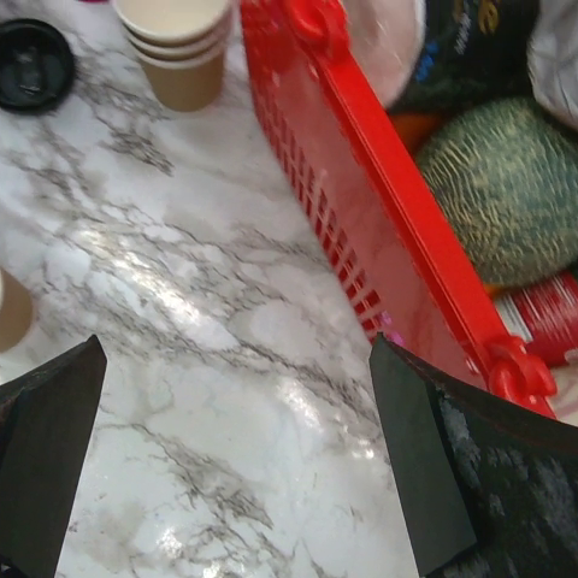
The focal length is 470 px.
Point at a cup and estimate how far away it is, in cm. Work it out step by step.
Location: (186, 84)
Opposite edges: (149, 81), (222, 76)
Size in the image = sqrt((222 - 149)^2 + (81 - 76)^2) = 73 px
True size: about 6.1 cm
Depth = focal length * true size / size in the image = 470 * 6.1 / 73 = 39.3 cm
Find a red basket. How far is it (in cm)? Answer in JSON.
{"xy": [440, 312], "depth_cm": 18.5}
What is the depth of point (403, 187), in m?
0.178
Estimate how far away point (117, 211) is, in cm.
41.9
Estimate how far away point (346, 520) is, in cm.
37.3
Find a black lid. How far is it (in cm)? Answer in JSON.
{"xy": [23, 59], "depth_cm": 43.6}
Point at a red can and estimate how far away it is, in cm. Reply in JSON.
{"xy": [558, 316], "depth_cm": 30.8}
